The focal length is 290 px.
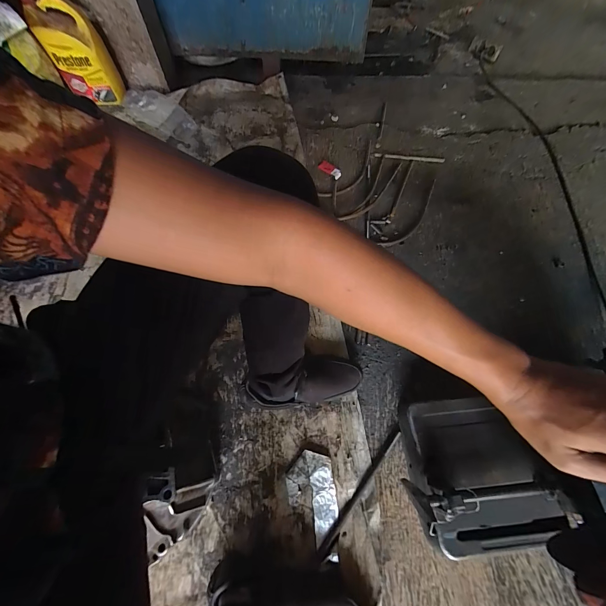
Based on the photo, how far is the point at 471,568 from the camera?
522mm

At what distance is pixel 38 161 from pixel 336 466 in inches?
24.93

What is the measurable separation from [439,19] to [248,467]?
6.094 ft

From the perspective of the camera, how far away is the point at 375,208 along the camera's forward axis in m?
0.856

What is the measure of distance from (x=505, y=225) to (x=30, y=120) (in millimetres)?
1018

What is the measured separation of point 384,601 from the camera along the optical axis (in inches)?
19.81

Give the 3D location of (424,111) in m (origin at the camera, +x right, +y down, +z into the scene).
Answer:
(0.431, -0.679, 1.025)

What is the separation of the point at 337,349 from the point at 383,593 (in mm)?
444

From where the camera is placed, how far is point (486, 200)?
879 millimetres

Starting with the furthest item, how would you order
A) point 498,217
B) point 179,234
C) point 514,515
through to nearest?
point 498,217 → point 514,515 → point 179,234

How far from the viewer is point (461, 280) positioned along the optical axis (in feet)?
2.474

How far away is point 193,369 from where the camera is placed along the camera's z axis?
68.4 centimetres

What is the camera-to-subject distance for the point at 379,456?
0.601 metres

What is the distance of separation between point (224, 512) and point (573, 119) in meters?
1.604

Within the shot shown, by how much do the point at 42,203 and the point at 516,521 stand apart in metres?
0.741

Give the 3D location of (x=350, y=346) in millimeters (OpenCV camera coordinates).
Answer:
(116, 106, 707)

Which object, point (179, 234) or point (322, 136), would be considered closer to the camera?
point (179, 234)

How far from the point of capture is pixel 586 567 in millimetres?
331

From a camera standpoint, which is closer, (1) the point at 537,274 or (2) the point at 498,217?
(1) the point at 537,274

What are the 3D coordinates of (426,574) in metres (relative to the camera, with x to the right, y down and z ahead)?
(0.222, 0.489, 0.520)

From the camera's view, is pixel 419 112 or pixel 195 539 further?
pixel 419 112

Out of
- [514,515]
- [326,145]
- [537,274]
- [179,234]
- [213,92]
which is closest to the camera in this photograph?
[179,234]

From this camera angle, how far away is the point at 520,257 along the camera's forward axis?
79.5 centimetres
